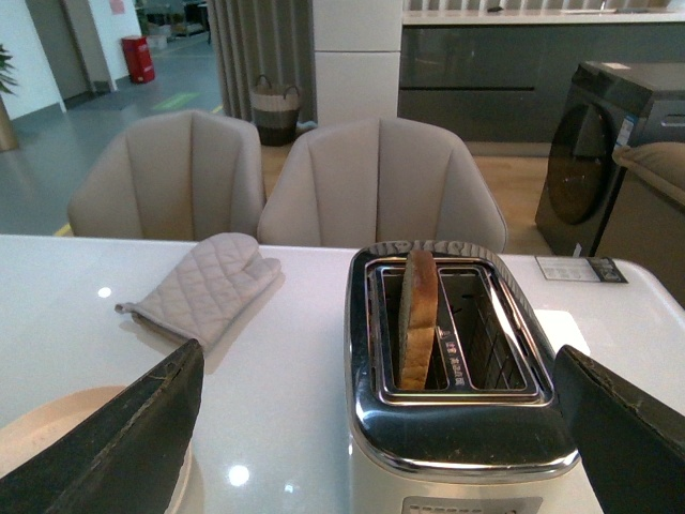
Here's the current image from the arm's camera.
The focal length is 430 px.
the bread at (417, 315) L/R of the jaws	right
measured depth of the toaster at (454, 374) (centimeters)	29
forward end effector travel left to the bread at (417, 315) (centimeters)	16
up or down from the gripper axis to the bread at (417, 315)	down
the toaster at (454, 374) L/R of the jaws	right
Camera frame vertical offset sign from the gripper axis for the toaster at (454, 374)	down
